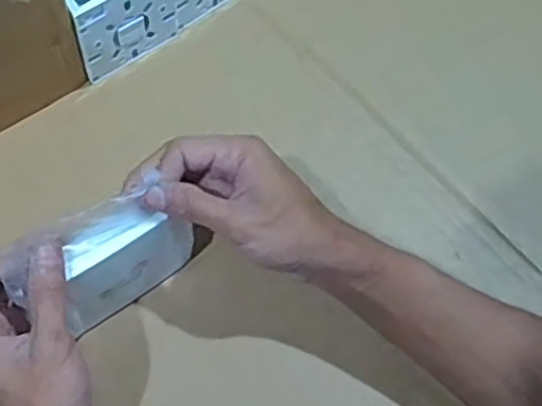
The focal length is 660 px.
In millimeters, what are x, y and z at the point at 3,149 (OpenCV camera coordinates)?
(-211, -43, 511)

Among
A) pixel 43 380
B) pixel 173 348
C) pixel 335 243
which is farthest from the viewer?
pixel 173 348

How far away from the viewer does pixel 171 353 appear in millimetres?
460

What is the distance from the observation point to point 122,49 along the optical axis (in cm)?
53.3

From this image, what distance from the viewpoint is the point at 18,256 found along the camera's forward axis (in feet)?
1.210

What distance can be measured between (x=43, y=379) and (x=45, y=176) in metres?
0.195

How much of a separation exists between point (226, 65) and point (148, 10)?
77 mm

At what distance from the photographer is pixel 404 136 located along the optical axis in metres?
0.549

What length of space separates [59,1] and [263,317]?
0.853ft

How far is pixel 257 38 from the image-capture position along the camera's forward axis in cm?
56.8

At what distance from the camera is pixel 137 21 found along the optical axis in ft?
1.698

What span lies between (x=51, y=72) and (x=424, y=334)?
32.6 cm

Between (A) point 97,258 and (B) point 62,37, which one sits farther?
(B) point 62,37

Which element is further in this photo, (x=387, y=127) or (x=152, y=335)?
(x=387, y=127)

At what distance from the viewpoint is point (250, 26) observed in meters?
0.571

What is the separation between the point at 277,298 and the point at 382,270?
0.098m

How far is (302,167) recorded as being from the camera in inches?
21.07

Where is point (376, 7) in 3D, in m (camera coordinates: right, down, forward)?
(0.105, -0.195, 0.669)

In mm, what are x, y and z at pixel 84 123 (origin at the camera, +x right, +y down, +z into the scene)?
(-150, -64, 525)

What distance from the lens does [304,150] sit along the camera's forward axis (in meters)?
0.538

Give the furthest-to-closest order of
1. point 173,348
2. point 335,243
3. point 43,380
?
point 173,348
point 335,243
point 43,380

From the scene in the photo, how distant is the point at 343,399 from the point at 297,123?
0.713 ft

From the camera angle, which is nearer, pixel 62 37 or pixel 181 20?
pixel 62 37
